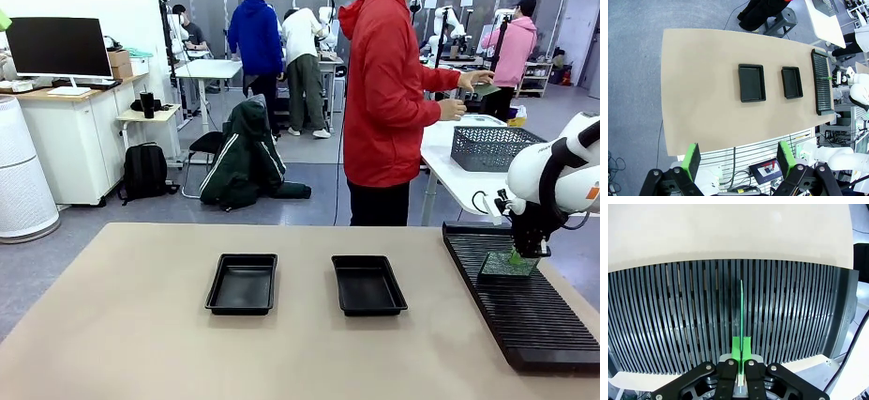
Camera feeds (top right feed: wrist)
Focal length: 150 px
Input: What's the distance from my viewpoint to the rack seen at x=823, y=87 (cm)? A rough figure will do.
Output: 96 centimetres from the camera.
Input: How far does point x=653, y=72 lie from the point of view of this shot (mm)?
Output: That's 1324 millimetres.
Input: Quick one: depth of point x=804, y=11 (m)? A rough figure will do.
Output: I'd say 2.32 metres.
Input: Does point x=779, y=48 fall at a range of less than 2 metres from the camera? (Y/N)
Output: Y
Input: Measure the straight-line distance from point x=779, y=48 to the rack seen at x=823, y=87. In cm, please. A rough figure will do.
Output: Somewhere around 45 centimetres.
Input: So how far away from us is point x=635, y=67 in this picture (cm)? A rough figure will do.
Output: It's roughly 124 centimetres from the lens.
